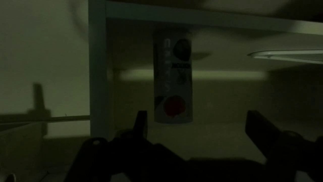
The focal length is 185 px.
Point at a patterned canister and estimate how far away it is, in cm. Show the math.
Pixel: (173, 76)
Edges: (172, 29), (173, 123)
Apparent size = sqrt((173 - 172)^2 + (123 - 29)^2) = 94 px
Real size: about 8.9 cm
Distance = focal length * real size / apparent size = 185 * 8.9 / 94 = 17.5 cm
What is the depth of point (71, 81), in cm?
51.0
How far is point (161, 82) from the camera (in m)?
0.181
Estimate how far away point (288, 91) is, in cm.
65.5
